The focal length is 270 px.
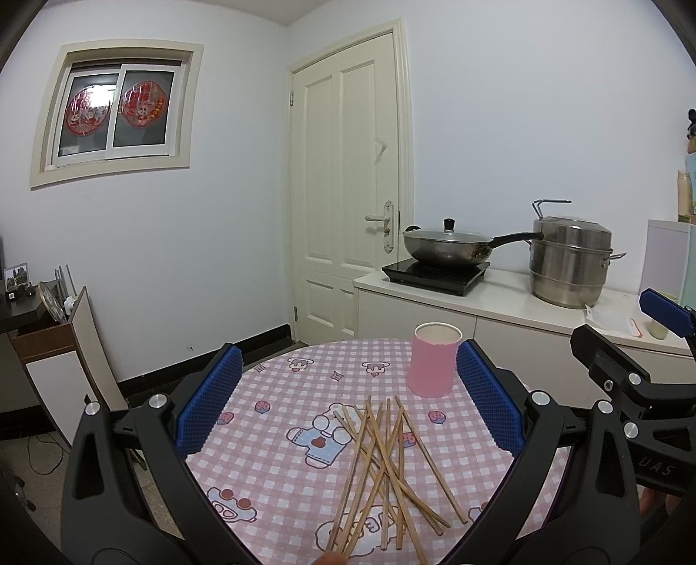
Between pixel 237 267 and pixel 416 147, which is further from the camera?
pixel 237 267

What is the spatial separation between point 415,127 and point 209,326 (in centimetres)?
159.7

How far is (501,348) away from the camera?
563 mm

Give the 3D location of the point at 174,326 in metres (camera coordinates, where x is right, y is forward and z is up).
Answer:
(-1.029, 1.319, -0.347)

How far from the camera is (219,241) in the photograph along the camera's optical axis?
1.489m

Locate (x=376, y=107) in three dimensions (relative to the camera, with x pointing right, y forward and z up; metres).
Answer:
(0.136, 1.178, 0.804)

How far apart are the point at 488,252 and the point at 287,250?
137.2 cm

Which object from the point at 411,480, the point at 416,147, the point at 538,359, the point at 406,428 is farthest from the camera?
the point at 416,147

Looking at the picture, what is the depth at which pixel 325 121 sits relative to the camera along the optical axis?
1.412 metres

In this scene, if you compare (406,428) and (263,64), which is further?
(263,64)

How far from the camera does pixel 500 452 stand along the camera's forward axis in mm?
255

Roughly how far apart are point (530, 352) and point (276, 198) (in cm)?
167.0

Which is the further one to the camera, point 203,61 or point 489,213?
point 203,61

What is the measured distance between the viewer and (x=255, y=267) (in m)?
1.710

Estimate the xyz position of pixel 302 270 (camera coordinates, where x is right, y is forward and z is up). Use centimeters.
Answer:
(-30.5, 175.0, -2.2)

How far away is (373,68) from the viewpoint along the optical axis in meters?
1.137

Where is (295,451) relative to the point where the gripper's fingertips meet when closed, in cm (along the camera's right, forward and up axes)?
(-7.1, 15.7, -20.6)

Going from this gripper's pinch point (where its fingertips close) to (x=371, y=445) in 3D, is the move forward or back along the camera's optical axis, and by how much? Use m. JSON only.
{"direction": "forward", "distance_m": 0.167}

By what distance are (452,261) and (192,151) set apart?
4.767 ft

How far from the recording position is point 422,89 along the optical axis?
3.303 feet

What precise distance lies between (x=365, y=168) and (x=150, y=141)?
1256 millimetres

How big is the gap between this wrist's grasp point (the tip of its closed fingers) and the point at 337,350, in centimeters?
44.7

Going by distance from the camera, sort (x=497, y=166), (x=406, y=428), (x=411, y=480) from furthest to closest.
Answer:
(x=497, y=166) → (x=406, y=428) → (x=411, y=480)

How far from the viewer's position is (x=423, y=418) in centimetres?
34.7

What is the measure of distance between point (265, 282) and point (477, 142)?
4.975 feet

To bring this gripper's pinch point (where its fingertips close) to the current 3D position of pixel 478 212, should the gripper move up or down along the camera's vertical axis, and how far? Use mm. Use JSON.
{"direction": "up", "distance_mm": 255}

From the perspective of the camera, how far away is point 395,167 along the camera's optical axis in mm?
1185
